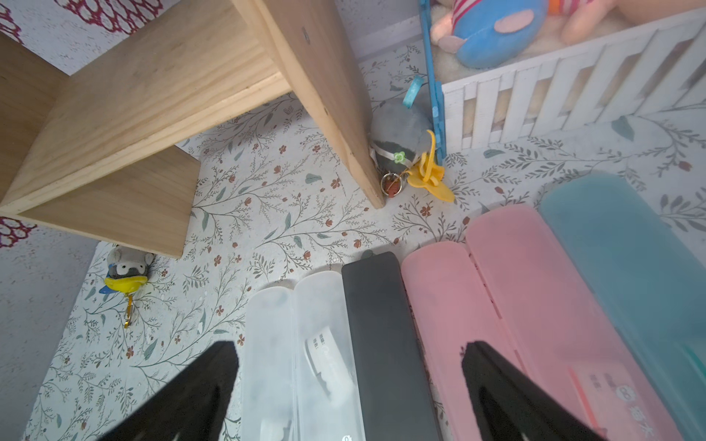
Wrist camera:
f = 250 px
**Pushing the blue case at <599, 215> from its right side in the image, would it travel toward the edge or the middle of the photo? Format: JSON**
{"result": "the middle"}

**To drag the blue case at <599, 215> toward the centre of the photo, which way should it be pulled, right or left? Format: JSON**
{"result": "left"}

